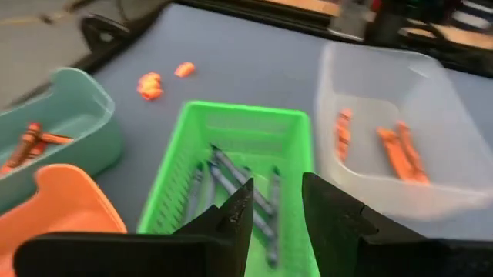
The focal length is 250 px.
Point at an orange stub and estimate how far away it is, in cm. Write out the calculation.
Pixel: (149, 89)
Edge pixels: (137, 88), (160, 84)
Apparent span = √((160 - 137)² + (88 - 84)²) = 23 px
Real span ≈ 2.9 cm
Depth = focal length × real span / apparent span = 250 × 2.9 / 23 = 31.5 cm
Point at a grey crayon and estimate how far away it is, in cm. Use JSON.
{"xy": [216, 174], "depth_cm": 23.1}
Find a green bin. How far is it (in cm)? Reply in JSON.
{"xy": [263, 135], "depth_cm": 24.7}
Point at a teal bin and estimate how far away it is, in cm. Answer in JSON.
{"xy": [72, 111], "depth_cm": 26.7}
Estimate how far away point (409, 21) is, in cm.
36.2
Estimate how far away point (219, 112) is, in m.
0.233
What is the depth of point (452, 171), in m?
0.226
